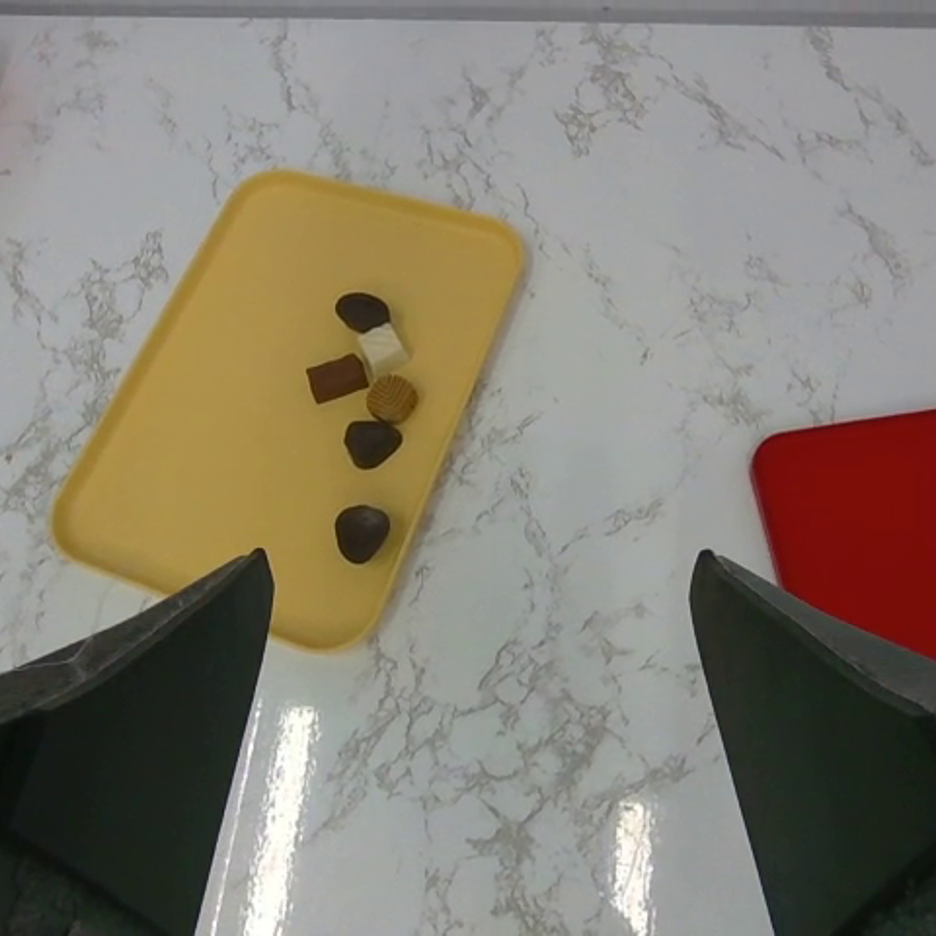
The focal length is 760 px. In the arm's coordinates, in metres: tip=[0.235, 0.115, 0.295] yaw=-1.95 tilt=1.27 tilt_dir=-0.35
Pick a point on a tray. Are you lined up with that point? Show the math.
Tray: pixel (299, 556)
Spot straight below the gripper: (535, 713)
Error right in the picture ≈ -0.136 m
Error up in the picture ≈ 0.090 m
Picture right, in the arm's axes = (cos(yaw), sin(yaw)) = (cos(-1.95), sin(-1.95)) = (-0.370, -0.929)
Picture up, in the arm's axes = (-sin(yaw), cos(yaw)) = (0.929, -0.370)
Move = error right × picture right + error up × picture up = -0.136 × (-0.370, -0.929) + 0.090 × (0.929, -0.370) = (0.134, 0.093) m
New position = tip + move = (0.235, 0.115) + (0.134, 0.093) = (0.369, 0.208) m
Length of the move = √(0.134² + 0.093²) = 0.163 m
Lined up (within 0.02 m)? 0.163 ≥ 0.02, so no
